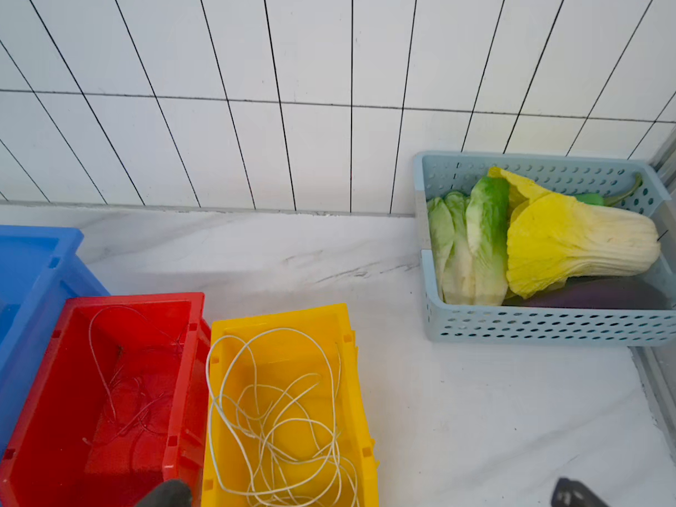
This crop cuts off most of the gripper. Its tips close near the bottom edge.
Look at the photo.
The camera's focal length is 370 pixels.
Question: Left or right: which way must the jaws travel to line up with the red bin @ x=110, y=428? Format: JSON
Answer: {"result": "left"}

Question: How far ahead of the fingertips, along the approach axis, is the yellow bin @ x=288, y=357? In millimeters, please. Format: JSON
Answer: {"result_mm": 253}

Question: Does reaching the yellow bin @ x=288, y=357 mean moving the hand left or right? Format: JSON
Answer: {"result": "left"}

Question: Would the red bin @ x=110, y=428 remain out ahead of the end effector after it moves 300 mm forward? Format: JSON
Answer: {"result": false}

